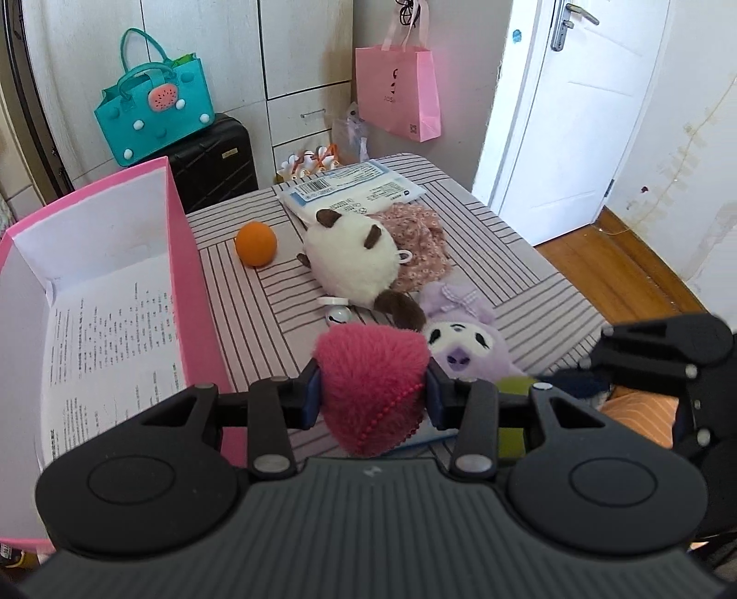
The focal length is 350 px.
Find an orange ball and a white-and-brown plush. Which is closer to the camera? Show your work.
Orange ball: pixel (254, 240), depth: about 30.0 cm
White-and-brown plush: pixel (351, 256), depth: about 25.5 cm
Comparison: 25.5 < 30.0
Closer: white-and-brown plush
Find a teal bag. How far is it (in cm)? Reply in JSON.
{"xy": [160, 102], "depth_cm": 63.4}
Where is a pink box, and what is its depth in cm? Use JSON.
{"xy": [106, 317], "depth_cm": 26.2}
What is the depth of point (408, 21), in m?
0.74
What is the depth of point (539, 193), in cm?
105.6
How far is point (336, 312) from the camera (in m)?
0.27
